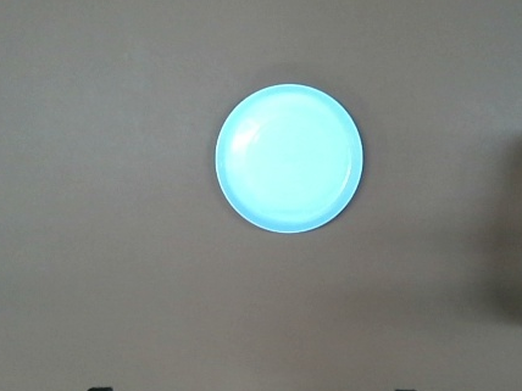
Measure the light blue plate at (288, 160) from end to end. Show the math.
Physical size ≈ 18.5 cm
Opposite edges: (289, 84), (289, 232)
Apparent size = 232 - 84 = 148 px
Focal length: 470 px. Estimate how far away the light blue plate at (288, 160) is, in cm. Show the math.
Distance from the camera = focal length × physical size / apparent size = 470 × 18.5 / 148 = 58.8 cm
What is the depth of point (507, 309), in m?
0.630
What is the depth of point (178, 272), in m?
0.644
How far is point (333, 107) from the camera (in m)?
0.587
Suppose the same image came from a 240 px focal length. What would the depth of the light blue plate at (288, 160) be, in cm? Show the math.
Distance from the camera = focal length × physical size / apparent size = 240 × 18.5 / 148 = 30.0 cm
